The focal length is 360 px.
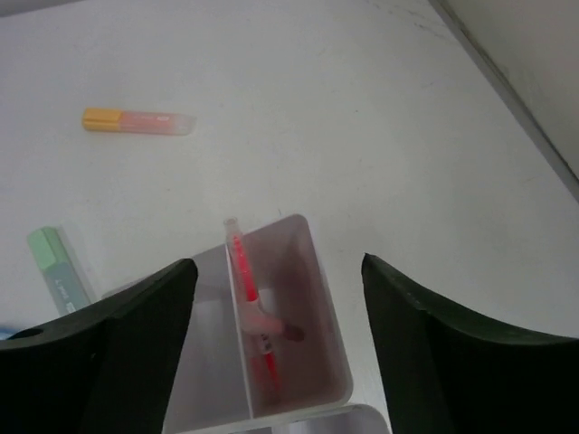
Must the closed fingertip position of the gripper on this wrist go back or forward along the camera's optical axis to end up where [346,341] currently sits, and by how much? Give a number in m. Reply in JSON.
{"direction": "forward", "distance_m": 0.135}

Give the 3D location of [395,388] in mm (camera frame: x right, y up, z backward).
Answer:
(31, -50, -105)

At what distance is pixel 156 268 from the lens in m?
0.316

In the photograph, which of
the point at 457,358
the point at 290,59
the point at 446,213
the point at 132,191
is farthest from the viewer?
the point at 290,59

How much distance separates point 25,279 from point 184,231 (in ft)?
0.476

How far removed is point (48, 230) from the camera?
0.325 meters

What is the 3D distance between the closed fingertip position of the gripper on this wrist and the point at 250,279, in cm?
5.8

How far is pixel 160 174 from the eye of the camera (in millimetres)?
358

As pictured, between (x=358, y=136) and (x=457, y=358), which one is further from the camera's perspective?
(x=358, y=136)

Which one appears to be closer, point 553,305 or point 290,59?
point 553,305

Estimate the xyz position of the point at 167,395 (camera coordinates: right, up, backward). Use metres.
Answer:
(-0.040, -0.057, -0.115)

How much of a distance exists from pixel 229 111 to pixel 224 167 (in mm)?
73

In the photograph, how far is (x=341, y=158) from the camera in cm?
35.8

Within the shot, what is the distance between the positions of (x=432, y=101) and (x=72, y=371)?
40.6 cm

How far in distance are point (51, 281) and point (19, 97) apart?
0.250 meters

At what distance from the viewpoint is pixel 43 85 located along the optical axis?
1.371 feet

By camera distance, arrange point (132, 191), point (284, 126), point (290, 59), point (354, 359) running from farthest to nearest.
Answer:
point (290, 59) → point (284, 126) → point (132, 191) → point (354, 359)

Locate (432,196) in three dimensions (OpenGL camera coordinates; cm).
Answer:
(13.4, 2.2, -33.7)

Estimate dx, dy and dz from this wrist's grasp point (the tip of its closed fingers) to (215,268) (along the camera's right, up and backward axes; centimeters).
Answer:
(-4.4, -1.2, -8.4)

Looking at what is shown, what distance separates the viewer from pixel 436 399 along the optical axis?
75 millimetres

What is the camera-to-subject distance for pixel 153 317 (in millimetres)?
105

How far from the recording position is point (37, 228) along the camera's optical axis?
337 mm

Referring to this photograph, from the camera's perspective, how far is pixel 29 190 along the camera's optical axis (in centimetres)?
35.6

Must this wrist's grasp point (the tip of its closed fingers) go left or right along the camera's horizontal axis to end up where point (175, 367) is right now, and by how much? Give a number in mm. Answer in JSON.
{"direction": "left", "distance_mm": 35}

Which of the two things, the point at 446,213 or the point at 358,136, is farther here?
the point at 358,136

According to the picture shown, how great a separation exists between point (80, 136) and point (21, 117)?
81 millimetres

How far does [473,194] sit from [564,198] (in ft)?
0.277
